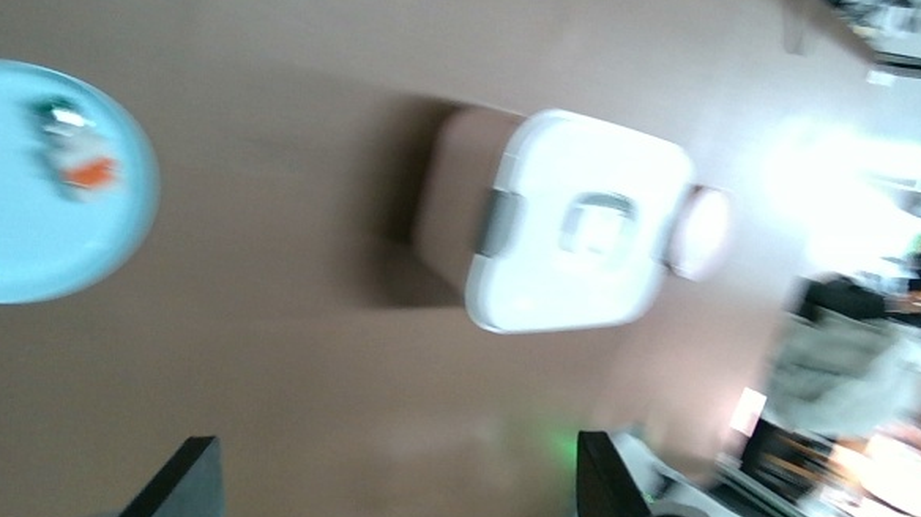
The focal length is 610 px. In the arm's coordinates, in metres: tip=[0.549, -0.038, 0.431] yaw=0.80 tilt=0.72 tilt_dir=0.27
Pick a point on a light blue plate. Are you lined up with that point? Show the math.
Light blue plate: pixel (11, 237)
Where the gripper would land if it went straight down: (99, 123)
Gap right in the picture ≈ -0.078 m
Gap up in the picture ≈ -0.077 m
Picture right, in the arm's axes = (cos(yaw), sin(yaw)) = (cos(0.80), sin(0.80)) = (0.697, 0.717)
Picture up, in the arm's axes = (-sin(yaw), cos(yaw)) = (-0.717, 0.697)
Move = gap right × picture right + gap up × picture up = -0.078 × (0.697, 0.717) + (-0.077) × (-0.717, 0.697) = (0.001, -0.110) m
New position = tip + move = (0.549, -0.038) + (0.001, -0.110) = (0.550, -0.148) m
Distance to move = √(0.001² + (-0.110)²) = 0.110 m
Lined up (within 0.02 m)? 0.110 ≥ 0.02, so no
